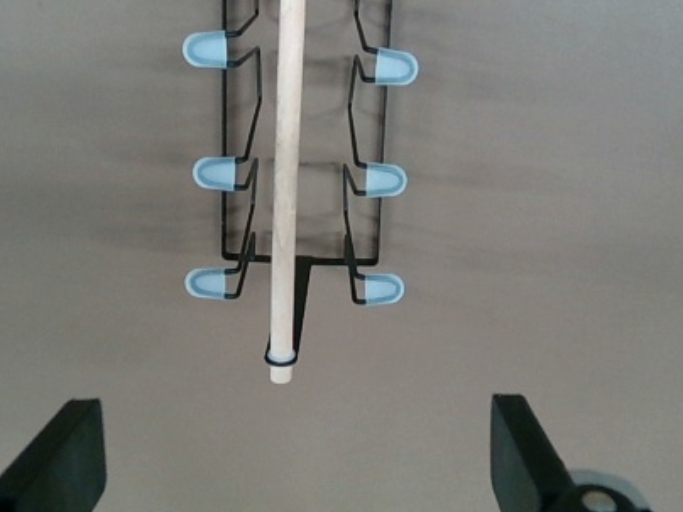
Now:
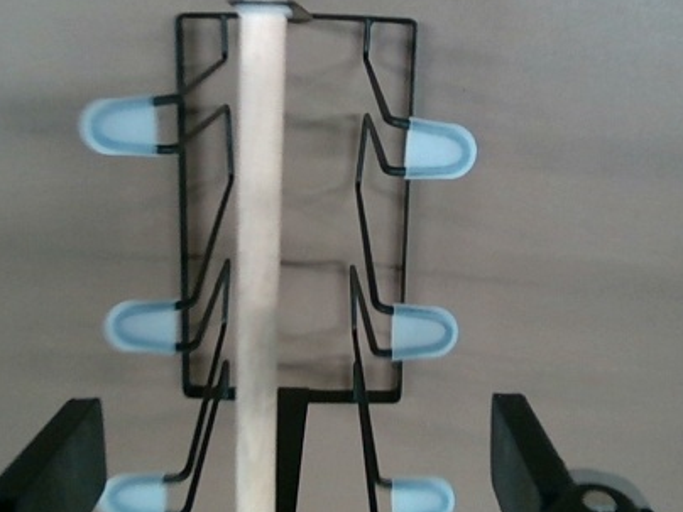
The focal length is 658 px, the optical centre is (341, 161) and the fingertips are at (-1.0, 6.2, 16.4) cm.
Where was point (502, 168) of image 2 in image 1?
[452, 96]
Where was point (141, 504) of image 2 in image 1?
[211, 287]
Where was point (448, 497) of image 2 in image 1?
[400, 286]
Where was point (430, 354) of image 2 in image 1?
[389, 194]
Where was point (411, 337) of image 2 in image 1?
[377, 183]
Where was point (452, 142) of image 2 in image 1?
[404, 63]
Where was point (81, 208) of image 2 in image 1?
[152, 122]
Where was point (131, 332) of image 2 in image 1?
[209, 175]
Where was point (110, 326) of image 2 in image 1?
[195, 174]
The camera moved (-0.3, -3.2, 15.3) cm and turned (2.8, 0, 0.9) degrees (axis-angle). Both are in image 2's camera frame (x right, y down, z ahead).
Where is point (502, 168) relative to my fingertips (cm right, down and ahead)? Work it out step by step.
Same point in image 1: (452, 96)
Lens distortion: small
Corrected for the turn = (452, 96) rotated by (-2.8, 0, -0.9) degrees = (451, 127)
Parallax in x = 451 - 502 = -51 px
Pixels from centre = 451 - 341 = 110 px
Depth = (focal length * move right - pixels from centre * move ahead) / parallax = (658 * (-0.3) - 110 * 15.3) / (-51) = (-197.4 - 1683) / (-51) = -1880.4 / (-51) = 36.9 cm
Right of the camera = (x - centre x) * depth / focal length = (502 - 341) * 36.9 / 658 = 9.0 cm
Down from the camera = (y - centre y) * depth / focal length = (168 - 161) * 36.9 / 658 = 0.4 cm
From the fingertips = (right, down, depth) - fingertips = (9.0, 0.4, 36.9) - (-1.0, 6.2, 16.4) = (10.0, -5.8, 20.5) cm
Would the fingertips close on that exact spot? no
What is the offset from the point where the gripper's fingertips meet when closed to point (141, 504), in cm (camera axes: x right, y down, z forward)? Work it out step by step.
Same point in image 1: (211, 287)
Lens distortion: small
Corrected for the turn = (211, 287) rotated by (-2.8, 0, -0.9) degrees = (212, 323)
Parallax in y = 323 - 504 = -181 px
Pixels from centre = 323 - 161 = 162 px
Depth = (focal length * move down - pixels from centre * move ahead) / parallax = (658 * (-3.2) - 162 * 15.3) / (-181) = (-2105.6 - 2478.6) / (-181) = -4584.2 / (-181) = 25.3 cm
Right of the camera ≈ -7.8 cm
Down from the camera ≈ 13.3 cm
From the fingertips = (right, down, depth) - fingertips = (-7.8, 13.3, 25.3) - (-1.0, 6.2, 16.4) = (-6.8, 7.1, 8.9) cm
Would the fingertips close on that exact spot? no
